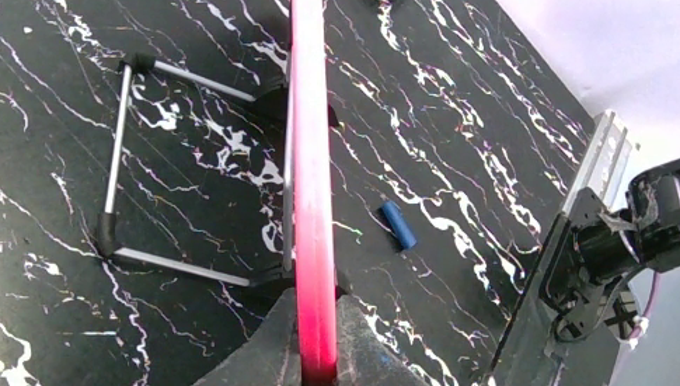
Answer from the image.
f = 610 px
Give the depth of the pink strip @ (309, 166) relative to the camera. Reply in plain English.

0.099 metres from the camera.

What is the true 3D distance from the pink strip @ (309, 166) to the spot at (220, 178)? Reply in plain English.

Estimated: 0.338 metres.

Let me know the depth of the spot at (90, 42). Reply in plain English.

It's roughly 0.414 metres from the lens.

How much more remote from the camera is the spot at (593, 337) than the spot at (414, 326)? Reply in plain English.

By about 0.134 metres.

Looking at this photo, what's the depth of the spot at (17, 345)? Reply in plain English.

Close to 0.306 metres.

